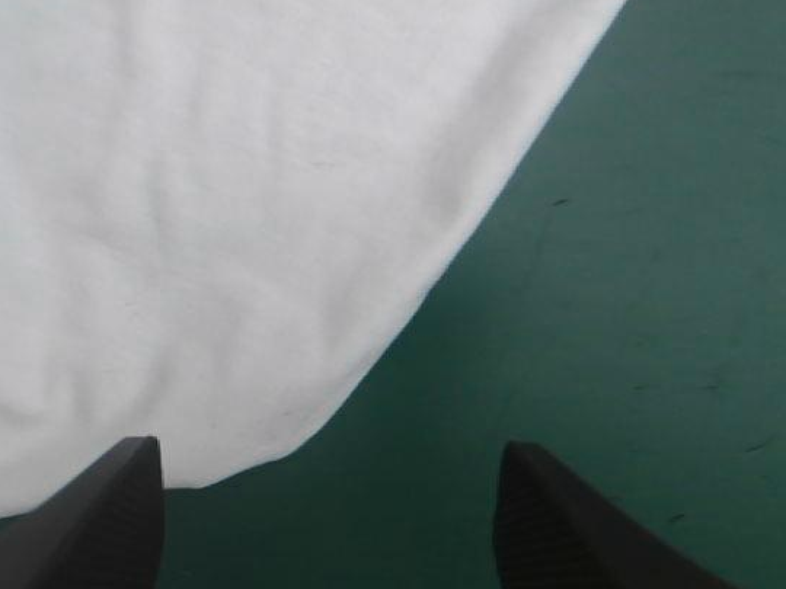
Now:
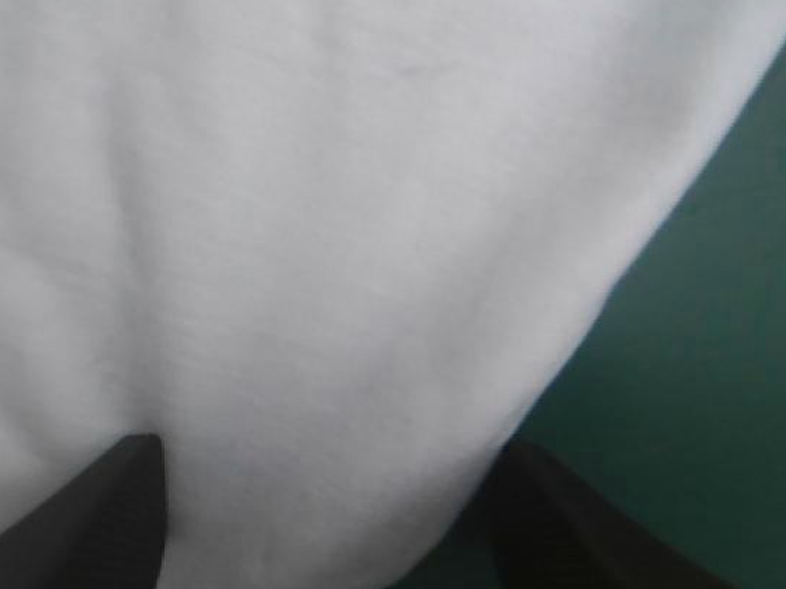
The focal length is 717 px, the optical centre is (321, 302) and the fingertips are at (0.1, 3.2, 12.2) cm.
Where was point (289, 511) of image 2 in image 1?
[228, 400]
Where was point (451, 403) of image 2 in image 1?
[328, 350]
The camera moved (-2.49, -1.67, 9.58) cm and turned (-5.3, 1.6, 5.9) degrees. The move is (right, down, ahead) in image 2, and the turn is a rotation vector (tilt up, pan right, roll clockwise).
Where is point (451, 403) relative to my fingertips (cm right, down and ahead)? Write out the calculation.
Same point in image 1: (328, 350)
Lens distortion: small
Corrected for the turn = (328, 350) rotated by (5.3, -1.6, -5.9) degrees = (309, 284)
Parallax in x = 309 - 451 = -142 px
Pixels from centre = 309 - 321 = -12 px
Depth = (focal length * move right - pixels from centre * move ahead) / parallax = (717 * (-2.49) - (-12) * 9.58) / (-142) = (-1785.33 - (-114.96)) / (-142) = -1670.37 / (-142) = 11.8 cm
Right of the camera = (x - centre x) * depth / focal length = (451 - 321) * 11.8 / 717 = 2.1 cm
Down from the camera = (y - centre y) * depth / focal length = (403 - 302) * 11.8 / 717 = 1.7 cm
Offset = (right, down, depth) - fingertips = (2.1, 1.7, 11.8) - (0.1, 3.2, 12.2) = (2.0, -1.5, -0.4) cm
Would the fingertips close on that exact spot? maybe
